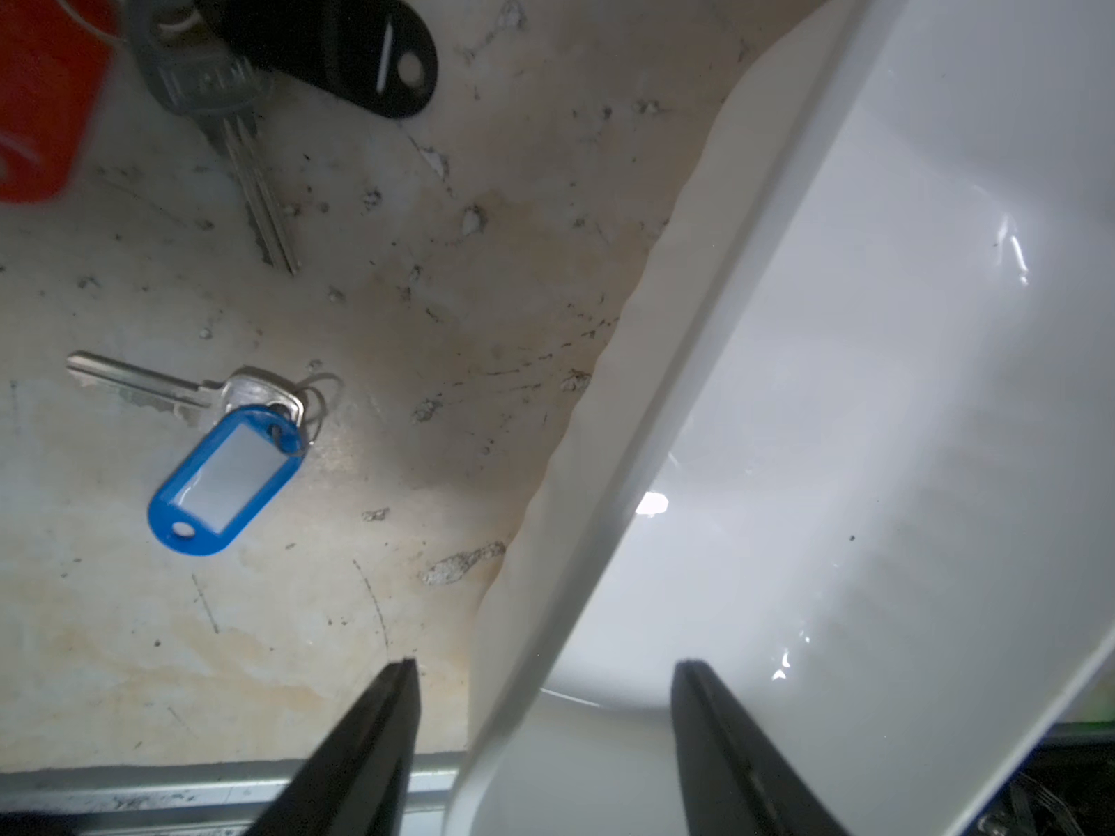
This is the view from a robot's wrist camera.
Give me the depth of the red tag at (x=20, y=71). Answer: 9.6 cm
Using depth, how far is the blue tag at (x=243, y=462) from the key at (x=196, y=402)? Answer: 1.8 cm
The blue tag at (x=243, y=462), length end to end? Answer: 4.8 cm
